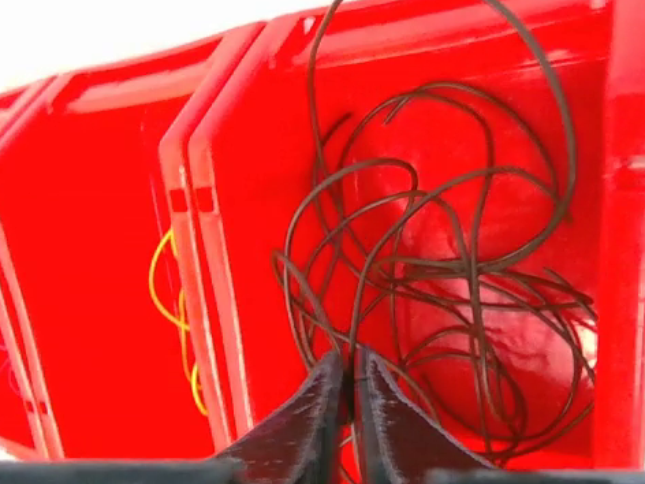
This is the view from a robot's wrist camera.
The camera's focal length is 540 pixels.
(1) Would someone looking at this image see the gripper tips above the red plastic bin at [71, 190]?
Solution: no
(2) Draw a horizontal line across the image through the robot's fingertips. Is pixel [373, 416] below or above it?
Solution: below
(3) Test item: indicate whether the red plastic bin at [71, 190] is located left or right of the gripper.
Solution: left
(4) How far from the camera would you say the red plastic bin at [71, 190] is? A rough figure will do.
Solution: 235 mm
